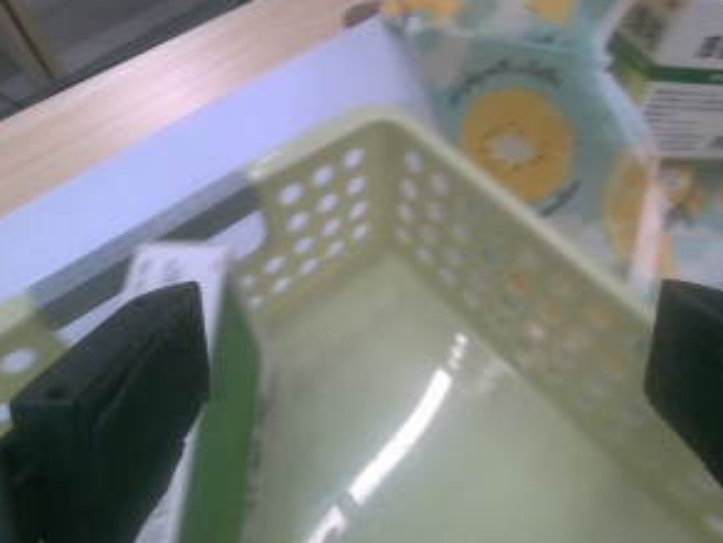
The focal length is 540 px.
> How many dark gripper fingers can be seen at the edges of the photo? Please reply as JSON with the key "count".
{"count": 2}
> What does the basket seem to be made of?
It seems to be made of plastic.
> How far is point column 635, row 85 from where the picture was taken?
239 mm.
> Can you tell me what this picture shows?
A gripper's two dark fingers reach over a pale green container with holes in its sides, with a green and white box by the left finger and a fruit-patterned covering behind.
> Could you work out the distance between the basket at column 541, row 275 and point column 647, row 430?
66 mm.
